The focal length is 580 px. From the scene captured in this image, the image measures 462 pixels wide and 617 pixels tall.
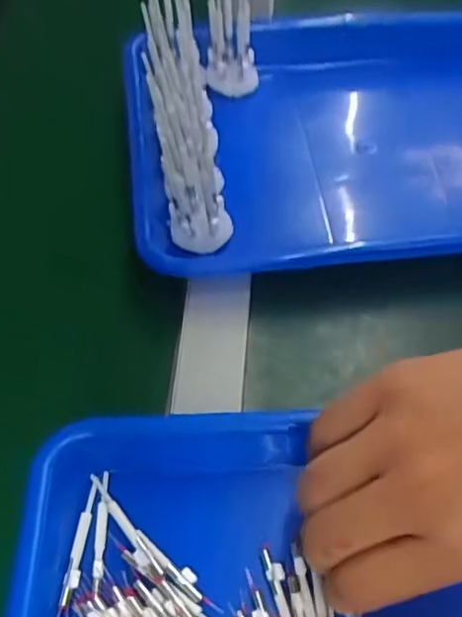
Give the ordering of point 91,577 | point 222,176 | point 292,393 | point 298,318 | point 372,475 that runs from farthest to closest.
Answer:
point 222,176, point 298,318, point 292,393, point 91,577, point 372,475

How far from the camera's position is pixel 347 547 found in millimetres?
208

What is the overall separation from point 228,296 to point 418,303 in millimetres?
119

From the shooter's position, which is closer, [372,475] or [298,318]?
[372,475]

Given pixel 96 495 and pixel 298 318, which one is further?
pixel 298 318

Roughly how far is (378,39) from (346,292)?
0.837 ft

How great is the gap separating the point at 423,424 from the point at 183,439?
0.130 meters

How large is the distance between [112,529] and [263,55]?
384mm

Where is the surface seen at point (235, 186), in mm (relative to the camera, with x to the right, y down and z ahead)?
(6, -77, 432)

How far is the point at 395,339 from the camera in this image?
351 mm

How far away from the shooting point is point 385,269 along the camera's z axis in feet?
1.240

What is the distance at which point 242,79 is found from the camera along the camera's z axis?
497mm

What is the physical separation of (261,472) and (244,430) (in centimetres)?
2.3

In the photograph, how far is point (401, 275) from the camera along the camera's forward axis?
0.376 metres

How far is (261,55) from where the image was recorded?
1.679 feet

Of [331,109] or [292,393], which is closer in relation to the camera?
[292,393]

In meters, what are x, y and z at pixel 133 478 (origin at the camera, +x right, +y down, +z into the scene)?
(-0.049, 0.086, 0.292)

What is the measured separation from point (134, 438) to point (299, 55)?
0.359m

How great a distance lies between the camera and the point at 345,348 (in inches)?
13.67

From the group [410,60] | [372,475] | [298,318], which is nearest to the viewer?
[372,475]

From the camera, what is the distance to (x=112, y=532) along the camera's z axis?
27.7cm

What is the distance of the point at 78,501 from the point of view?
0.926 ft

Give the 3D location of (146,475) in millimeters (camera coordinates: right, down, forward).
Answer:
(-43, 85, 292)
